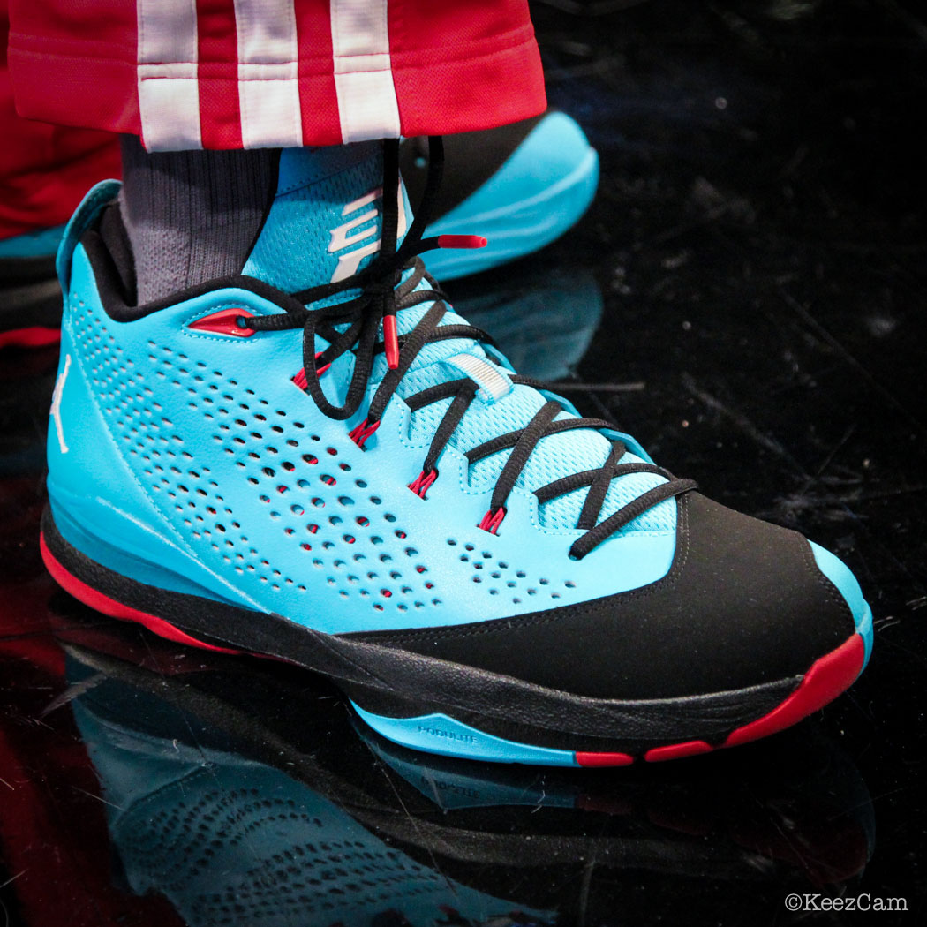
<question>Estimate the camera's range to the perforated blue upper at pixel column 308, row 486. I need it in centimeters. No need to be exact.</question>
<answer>60 centimeters</answer>
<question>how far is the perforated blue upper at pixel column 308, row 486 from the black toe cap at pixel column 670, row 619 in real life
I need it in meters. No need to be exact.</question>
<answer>0.13 meters</answer>
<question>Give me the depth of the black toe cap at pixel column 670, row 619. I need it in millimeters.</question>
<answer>583 millimeters</answer>
